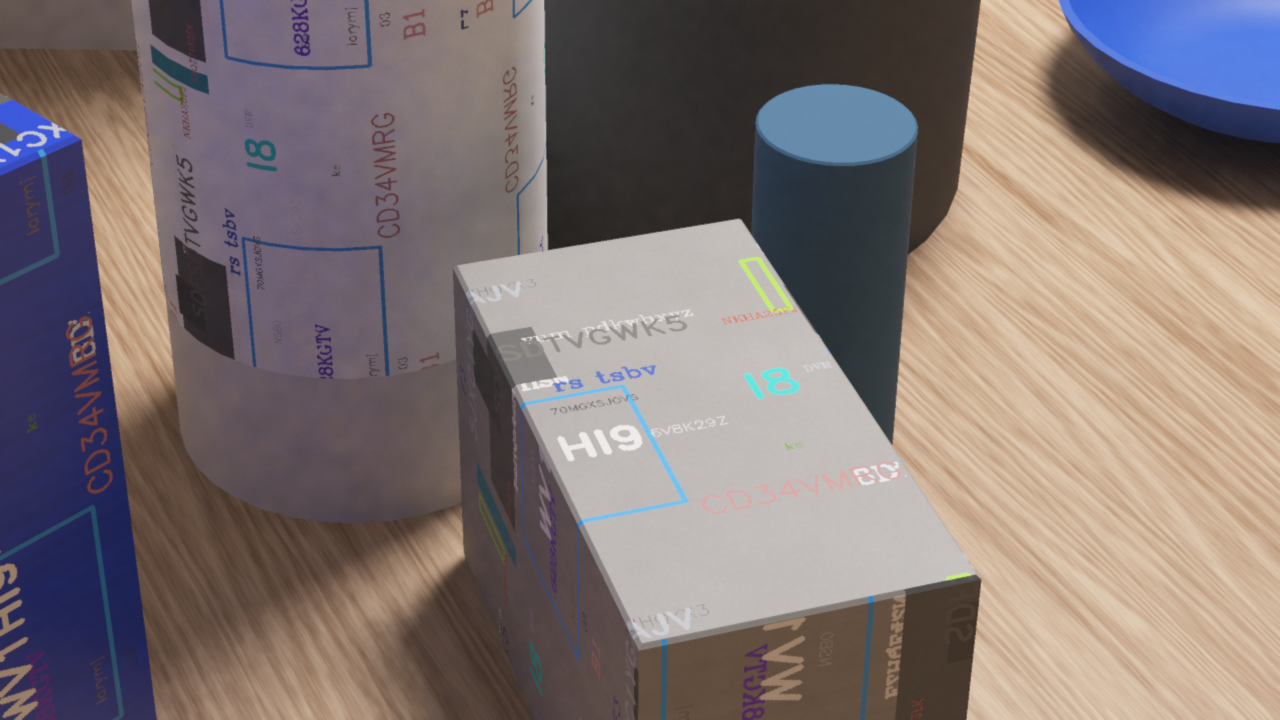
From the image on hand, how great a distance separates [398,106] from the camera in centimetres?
53.7

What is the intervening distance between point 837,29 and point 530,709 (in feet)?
0.609

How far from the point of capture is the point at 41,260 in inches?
16.42

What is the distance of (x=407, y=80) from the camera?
53.4cm

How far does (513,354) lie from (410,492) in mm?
88

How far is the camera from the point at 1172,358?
652mm

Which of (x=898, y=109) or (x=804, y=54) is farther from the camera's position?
(x=804, y=54)

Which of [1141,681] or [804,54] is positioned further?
[804,54]

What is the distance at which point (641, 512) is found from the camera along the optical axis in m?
0.475

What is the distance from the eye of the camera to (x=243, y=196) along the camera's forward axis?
0.550 meters

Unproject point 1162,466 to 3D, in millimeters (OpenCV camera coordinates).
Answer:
(122, 25, 615)

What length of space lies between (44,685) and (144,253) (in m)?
0.246

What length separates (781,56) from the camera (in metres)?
0.624

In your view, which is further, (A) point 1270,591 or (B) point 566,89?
(B) point 566,89

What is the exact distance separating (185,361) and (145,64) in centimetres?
7.3

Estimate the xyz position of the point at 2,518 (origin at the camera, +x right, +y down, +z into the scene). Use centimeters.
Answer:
(-10.5, 2.6, 43.4)

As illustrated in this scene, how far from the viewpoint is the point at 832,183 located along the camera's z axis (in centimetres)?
56.4

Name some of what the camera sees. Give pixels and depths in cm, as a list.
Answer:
- cylinder (841, 223): 56.9 cm
